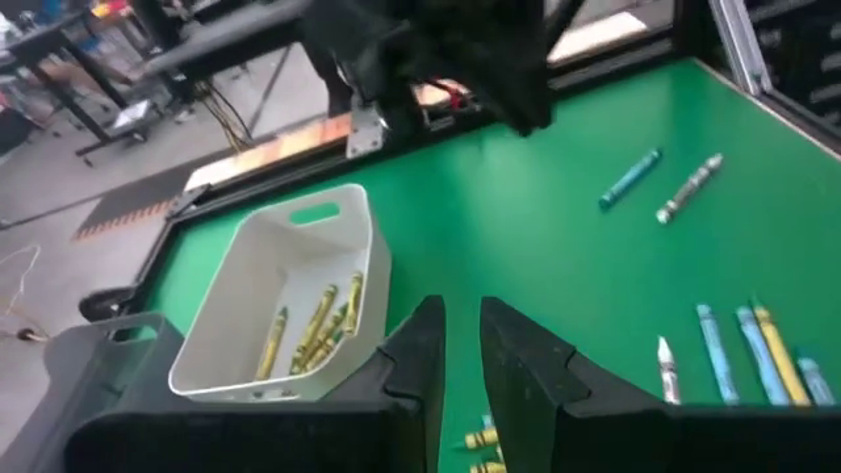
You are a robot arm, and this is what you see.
If the hand keeps moving straight where it points, how far until the fingertips are level with the yellow crayon at x=781, y=356? [centimetres] Answer: 11.6 cm
In the wrist image, what vertical offset does the yellow crayon at x=781, y=356 have from the end effector's pointing axis? [centimetres] Answer: 9.5 cm down
Looking at the image, is the yellow crayon at x=781, y=356 situated on the gripper's left or right? Answer: right
Tell me the distance from the viewpoint to the white bin at x=287, y=258. [centimetres] Answer: 45.0 cm
Is the white bin at x=287, y=258 to your left, gripper-wise? Return a boolean. Answer: true
